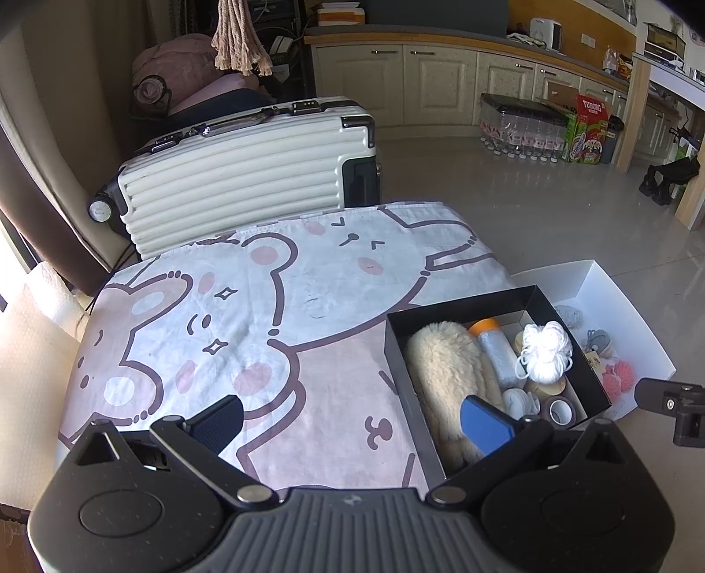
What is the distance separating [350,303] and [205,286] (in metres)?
0.237

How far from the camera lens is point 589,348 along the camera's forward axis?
536mm

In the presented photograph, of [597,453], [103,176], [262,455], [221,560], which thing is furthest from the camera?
[103,176]

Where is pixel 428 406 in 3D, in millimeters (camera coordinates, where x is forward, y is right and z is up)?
(282, 68, -75)

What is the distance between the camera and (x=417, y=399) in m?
0.272

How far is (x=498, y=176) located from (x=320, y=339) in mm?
1037

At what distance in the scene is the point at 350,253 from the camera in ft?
1.676

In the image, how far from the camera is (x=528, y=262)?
0.739 metres

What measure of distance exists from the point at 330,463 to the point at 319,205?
0.448m

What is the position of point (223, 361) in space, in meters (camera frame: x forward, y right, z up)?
(0.390, -0.161, -0.048)

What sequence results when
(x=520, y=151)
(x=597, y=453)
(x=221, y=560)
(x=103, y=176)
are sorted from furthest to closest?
(x=520, y=151)
(x=103, y=176)
(x=597, y=453)
(x=221, y=560)

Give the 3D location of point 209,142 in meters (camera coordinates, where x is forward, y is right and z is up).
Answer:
(0.445, -0.233, 0.295)

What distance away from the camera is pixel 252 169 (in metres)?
0.489

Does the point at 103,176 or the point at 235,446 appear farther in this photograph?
the point at 103,176

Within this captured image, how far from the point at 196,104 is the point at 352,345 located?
62.8cm

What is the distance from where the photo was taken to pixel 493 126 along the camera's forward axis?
1121 millimetres

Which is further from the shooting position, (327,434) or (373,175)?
(373,175)

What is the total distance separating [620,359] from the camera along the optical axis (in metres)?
0.513

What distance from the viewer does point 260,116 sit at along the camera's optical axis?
476mm

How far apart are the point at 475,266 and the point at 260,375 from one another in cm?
34.7

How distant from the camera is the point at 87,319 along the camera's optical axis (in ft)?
1.624

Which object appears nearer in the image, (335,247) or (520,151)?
(335,247)

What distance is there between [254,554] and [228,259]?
0.529 meters
